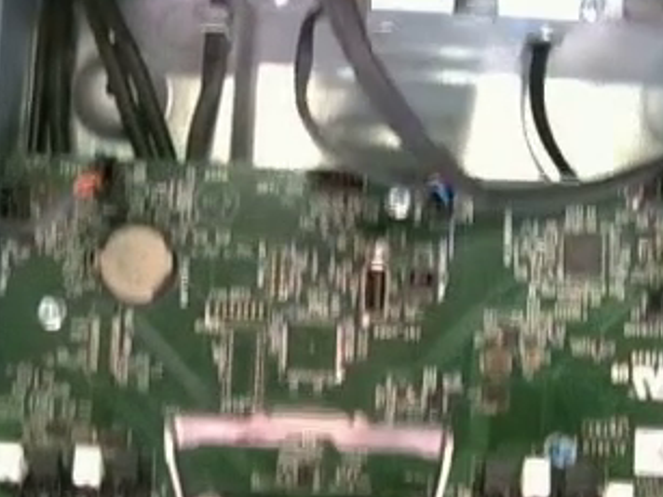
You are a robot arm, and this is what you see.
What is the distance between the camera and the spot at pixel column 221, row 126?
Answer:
Roughly 26.0 centimeters.
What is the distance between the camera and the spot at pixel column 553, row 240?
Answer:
Roughly 24.0 centimeters.
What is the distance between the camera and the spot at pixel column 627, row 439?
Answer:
Roughly 23.0 centimeters.
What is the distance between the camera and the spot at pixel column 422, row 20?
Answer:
Roughly 17.0 centimeters.
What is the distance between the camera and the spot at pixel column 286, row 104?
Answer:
Roughly 26.1 centimeters.
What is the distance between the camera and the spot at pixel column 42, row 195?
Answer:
Roughly 24.2 centimeters.
